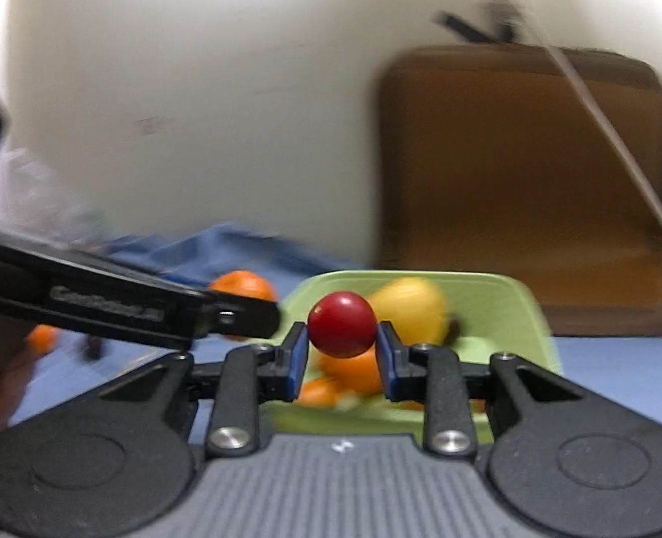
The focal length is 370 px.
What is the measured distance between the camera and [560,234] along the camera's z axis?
38.0 cm

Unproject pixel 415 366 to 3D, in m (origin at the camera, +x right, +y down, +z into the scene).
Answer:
(0.024, 0.028, 0.103)

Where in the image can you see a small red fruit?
[342, 331]

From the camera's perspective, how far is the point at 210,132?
0.49 meters

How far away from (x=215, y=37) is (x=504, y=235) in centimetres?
46.3

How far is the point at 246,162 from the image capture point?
0.49m

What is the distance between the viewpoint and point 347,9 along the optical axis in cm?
37.2

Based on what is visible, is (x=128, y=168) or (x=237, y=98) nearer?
(x=237, y=98)

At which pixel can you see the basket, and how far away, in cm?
[525,301], 24.5 cm

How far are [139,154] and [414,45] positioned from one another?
1.484 ft

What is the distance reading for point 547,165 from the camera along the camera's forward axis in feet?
1.17

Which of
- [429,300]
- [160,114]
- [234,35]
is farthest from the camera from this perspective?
[160,114]

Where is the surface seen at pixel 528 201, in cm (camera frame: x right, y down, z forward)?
(22.5, -7.4, 37.9)

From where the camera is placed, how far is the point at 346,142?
1.441ft

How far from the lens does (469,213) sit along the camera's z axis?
16.03 inches

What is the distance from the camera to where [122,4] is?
441 mm

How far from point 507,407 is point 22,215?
0.71m

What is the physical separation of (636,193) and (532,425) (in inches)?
17.68

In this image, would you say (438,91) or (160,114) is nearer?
(438,91)
